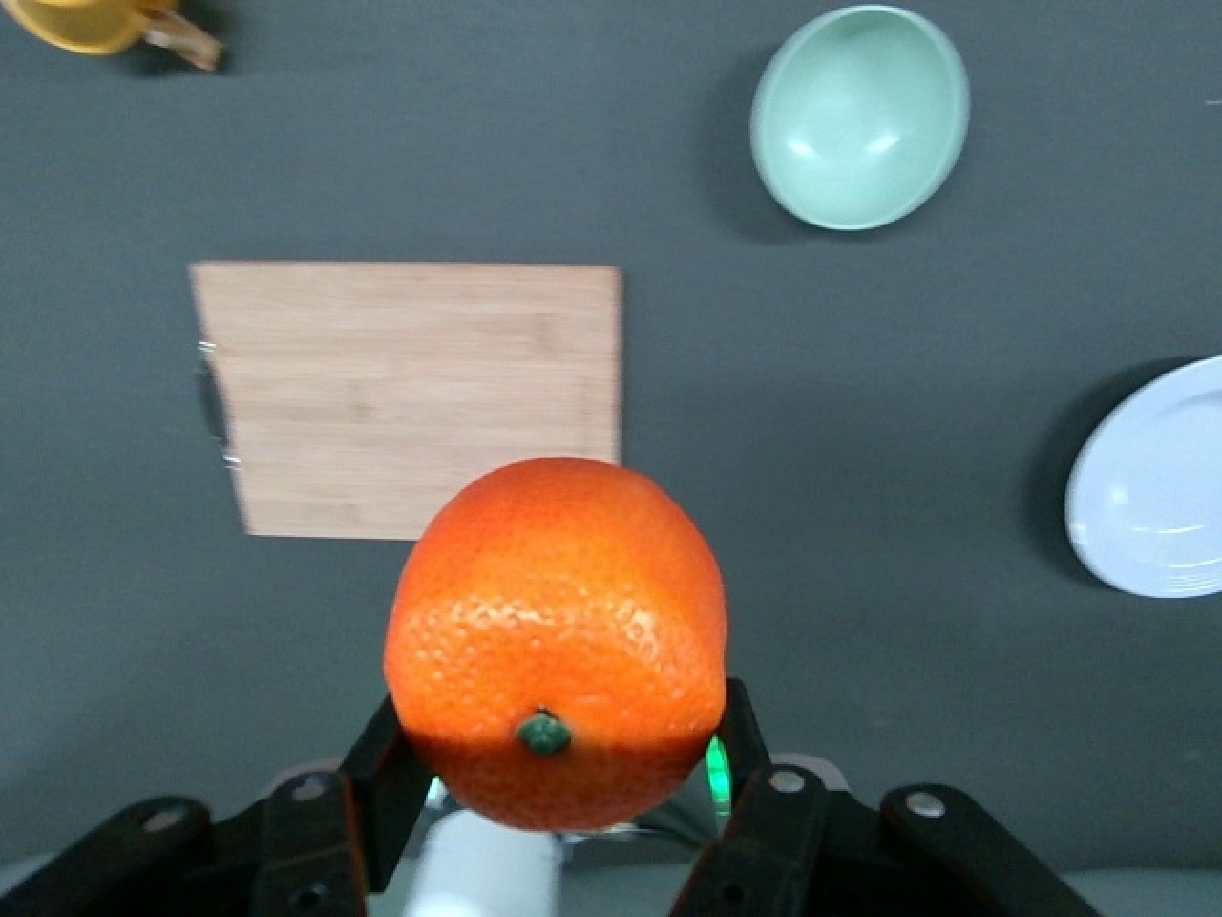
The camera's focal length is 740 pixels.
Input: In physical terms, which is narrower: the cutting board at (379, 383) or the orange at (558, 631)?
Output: The orange
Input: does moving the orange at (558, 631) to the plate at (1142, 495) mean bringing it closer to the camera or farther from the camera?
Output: Farther
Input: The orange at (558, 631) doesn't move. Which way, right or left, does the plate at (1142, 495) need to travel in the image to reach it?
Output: Left
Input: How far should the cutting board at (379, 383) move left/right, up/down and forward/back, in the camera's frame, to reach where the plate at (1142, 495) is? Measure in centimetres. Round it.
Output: 64 centimetres to the right, 9 centimetres down, 1 centimetre forward
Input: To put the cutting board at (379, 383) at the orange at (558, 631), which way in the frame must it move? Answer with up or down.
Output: Down
